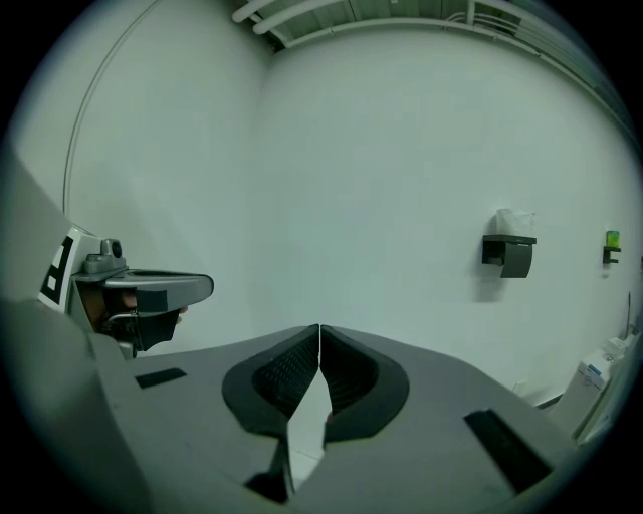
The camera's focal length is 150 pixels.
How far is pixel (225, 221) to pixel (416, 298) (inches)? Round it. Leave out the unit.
34

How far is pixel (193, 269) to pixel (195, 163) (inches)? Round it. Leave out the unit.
17

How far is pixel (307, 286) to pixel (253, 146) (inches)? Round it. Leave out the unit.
33

